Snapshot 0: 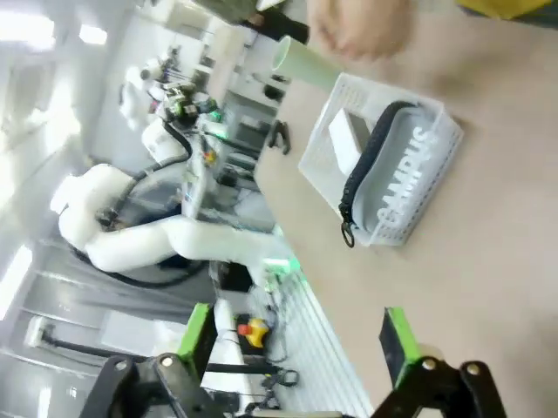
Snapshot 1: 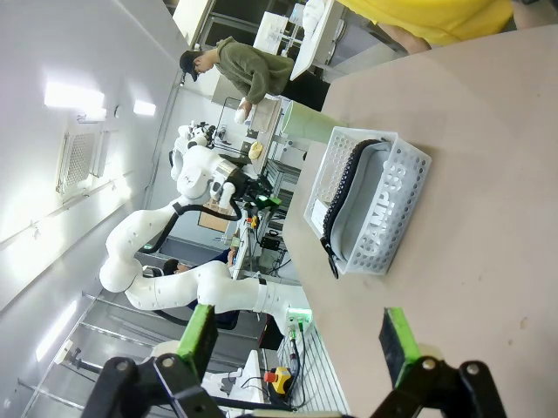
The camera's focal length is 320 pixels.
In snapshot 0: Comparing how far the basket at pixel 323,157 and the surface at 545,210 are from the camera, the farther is the basket at pixel 323,157.
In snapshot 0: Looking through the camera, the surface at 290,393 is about 82.0 cm away.
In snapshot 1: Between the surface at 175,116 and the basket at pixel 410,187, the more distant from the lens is the surface at 175,116.
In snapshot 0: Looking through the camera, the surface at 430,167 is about 37.4 cm away.
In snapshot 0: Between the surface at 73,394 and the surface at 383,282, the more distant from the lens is the surface at 73,394.
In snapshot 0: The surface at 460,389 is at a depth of 7.8 cm.
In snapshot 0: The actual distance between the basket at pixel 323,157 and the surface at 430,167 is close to 28.3 cm.
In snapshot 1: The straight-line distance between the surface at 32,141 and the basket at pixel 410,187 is 231.0 cm.
